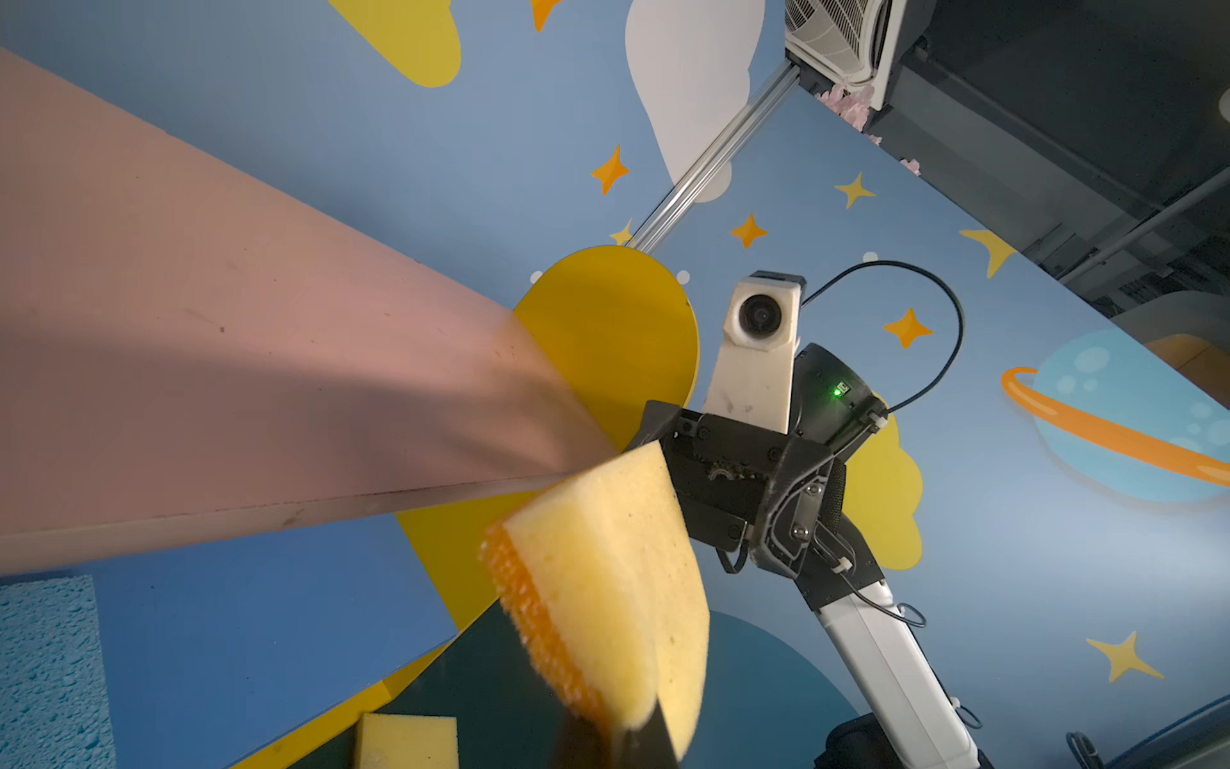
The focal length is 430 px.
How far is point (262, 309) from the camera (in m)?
0.165
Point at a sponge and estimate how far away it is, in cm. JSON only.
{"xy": [399, 741], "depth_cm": 47.2}
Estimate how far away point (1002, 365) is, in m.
0.641
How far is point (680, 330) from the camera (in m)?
0.388
